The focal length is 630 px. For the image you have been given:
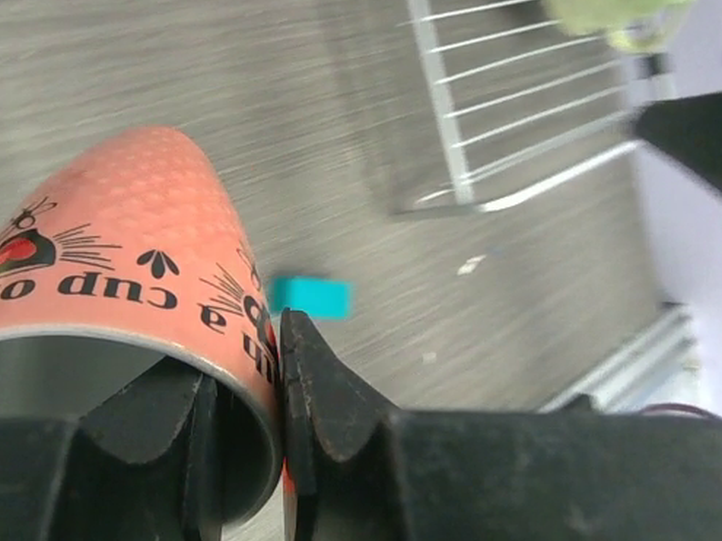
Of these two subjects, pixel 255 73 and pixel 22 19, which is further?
pixel 255 73

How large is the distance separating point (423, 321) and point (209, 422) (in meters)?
0.431

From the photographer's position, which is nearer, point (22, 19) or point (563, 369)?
point (22, 19)

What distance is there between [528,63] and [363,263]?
27.2cm

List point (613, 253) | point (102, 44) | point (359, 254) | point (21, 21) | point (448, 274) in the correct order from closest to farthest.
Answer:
point (21, 21)
point (102, 44)
point (359, 254)
point (448, 274)
point (613, 253)

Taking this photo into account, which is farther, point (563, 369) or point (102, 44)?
point (563, 369)

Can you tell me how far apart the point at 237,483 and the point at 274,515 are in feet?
1.096

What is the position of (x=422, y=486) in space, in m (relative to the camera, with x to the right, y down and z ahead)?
(0.003, 0.011, 0.034)

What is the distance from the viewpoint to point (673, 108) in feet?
0.908

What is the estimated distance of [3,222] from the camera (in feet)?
1.016

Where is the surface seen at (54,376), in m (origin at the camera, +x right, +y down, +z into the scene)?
(-0.068, 0.024, 0.131)

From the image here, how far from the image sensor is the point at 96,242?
0.101m

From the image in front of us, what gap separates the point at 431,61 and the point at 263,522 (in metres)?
0.325

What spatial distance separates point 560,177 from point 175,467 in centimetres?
45.4

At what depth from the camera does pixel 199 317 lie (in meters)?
0.098

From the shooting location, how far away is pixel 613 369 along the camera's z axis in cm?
69.2

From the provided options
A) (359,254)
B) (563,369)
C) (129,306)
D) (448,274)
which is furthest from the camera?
(563,369)

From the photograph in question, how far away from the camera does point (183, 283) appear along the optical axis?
10.1cm

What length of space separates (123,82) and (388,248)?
0.232m

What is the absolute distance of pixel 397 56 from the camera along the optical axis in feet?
1.623

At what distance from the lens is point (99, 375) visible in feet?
0.459

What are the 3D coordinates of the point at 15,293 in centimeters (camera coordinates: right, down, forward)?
(-5.2, 0.4, 8.9)

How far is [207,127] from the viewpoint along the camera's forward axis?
38.8cm
